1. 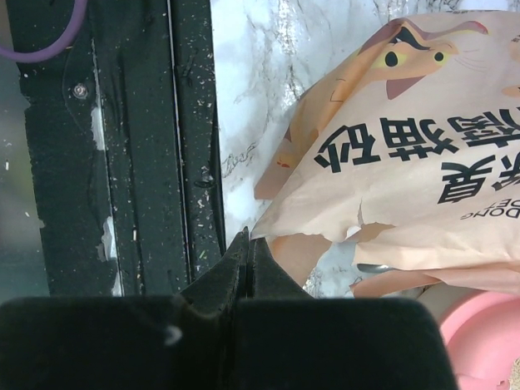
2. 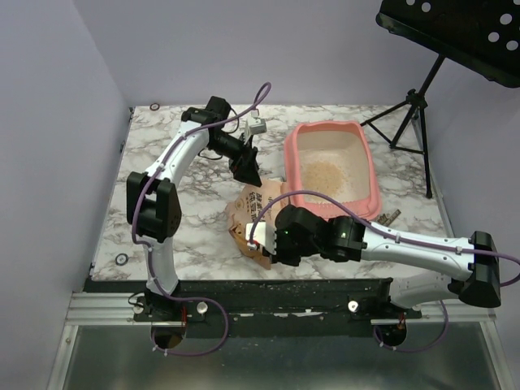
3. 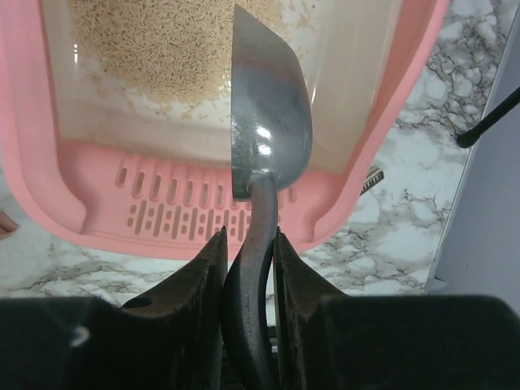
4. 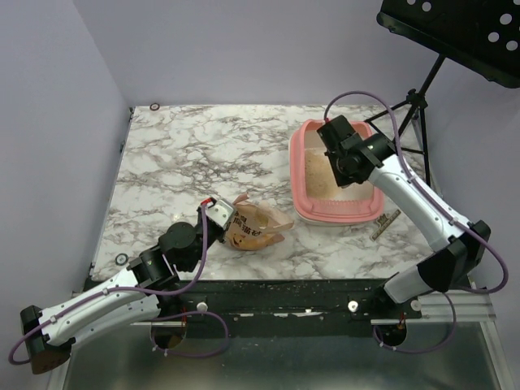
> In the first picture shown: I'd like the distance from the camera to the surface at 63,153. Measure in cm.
approximately 27.8 centimeters
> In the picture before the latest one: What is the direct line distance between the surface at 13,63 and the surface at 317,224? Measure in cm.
approximately 22.8 centimeters
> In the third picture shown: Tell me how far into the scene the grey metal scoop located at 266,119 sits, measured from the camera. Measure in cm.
approximately 14.5 centimeters
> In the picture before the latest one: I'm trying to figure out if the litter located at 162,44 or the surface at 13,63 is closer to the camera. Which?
the surface at 13,63
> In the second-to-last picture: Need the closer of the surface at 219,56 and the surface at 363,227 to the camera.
the surface at 219,56
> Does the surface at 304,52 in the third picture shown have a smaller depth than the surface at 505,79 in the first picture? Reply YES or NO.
NO
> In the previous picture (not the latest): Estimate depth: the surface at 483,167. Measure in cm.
approximately 46.1 centimeters
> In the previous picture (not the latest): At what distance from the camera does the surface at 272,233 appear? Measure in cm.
approximately 13.2 centimeters
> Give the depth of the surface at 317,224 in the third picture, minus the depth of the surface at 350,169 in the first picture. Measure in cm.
14.0 centimeters
